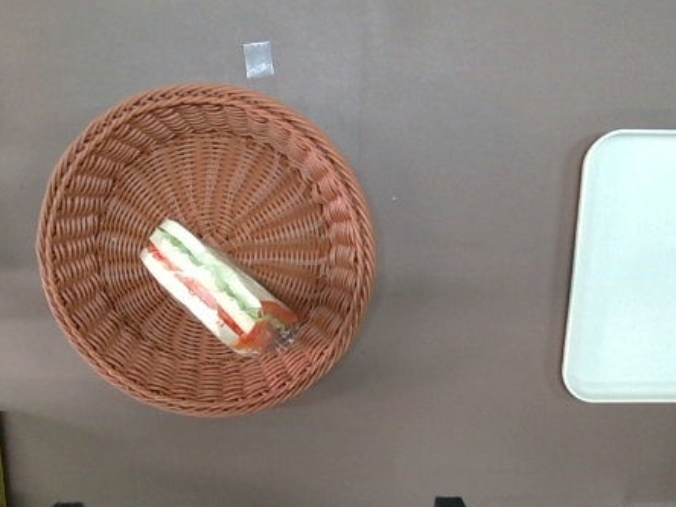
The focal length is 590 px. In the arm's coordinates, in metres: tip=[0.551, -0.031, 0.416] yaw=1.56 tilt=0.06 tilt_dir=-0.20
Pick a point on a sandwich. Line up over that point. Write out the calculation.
Sandwich: pixel (215, 288)
Going straight down, the gripper lands at: (289, 250)
Offset right in the image: about -0.058 m
Offset up in the image: about -0.017 m
Image right, in the arm's axes = (cos(yaw), sin(yaw)) = (cos(1.56), sin(1.56)) = (0.011, 1.000)
Image up, in the arm's axes = (-sin(yaw), cos(yaw)) = (-1.000, 0.011)
Move = offset right * image right + offset up * image up = -0.058 * (0.011, 1.000) + (-0.017) * (-1.000, 0.011) = (0.016, -0.058) m
Target = tip + move = (0.551, -0.031) + (0.016, -0.058) = (0.567, -0.089) m
Length of the move = sqrt(0.016^2 + (-0.058)^2) = 0.060 m
Already lined up (within 0.02 m)? 0.060 >= 0.02, so no
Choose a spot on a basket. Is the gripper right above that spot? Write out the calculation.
Basket: pixel (113, 192)
Going straight down, the gripper lands at: (289, 250)
Offset right in the image: about -0.162 m
Offset up in the image: about 0.055 m
Image right, in the arm's axes = (cos(yaw), sin(yaw)) = (cos(1.56), sin(1.56)) = (0.011, 1.000)
Image up, in the arm's axes = (-sin(yaw), cos(yaw)) = (-1.000, 0.011)
Move = offset right * image right + offset up * image up = -0.162 * (0.011, 1.000) + 0.055 * (-1.000, 0.011) = (-0.057, -0.161) m
Target = tip + move = (0.551, -0.031) + (-0.057, -0.161) = (0.494, -0.192) m
Length of the move = sqrt((-0.057)^2 + (-0.161)^2) = 0.171 m
Lined up (within 0.02 m)? 0.171 >= 0.02, so no
